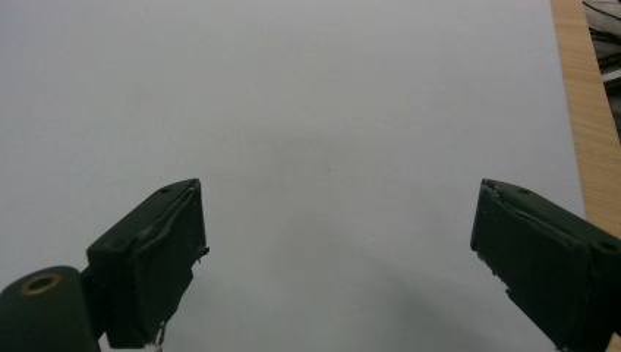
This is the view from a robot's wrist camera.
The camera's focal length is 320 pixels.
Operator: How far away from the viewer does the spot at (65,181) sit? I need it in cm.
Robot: It's about 15.9 centimetres away.
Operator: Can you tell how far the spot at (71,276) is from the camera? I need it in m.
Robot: Roughly 0.061 metres.
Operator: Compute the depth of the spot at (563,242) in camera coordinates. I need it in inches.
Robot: Depth: 2.5 inches.
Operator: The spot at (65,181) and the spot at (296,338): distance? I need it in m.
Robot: I'd say 0.137 metres.
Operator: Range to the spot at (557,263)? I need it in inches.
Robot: Somewhere near 2.5 inches.
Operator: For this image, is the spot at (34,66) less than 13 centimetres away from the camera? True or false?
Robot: False
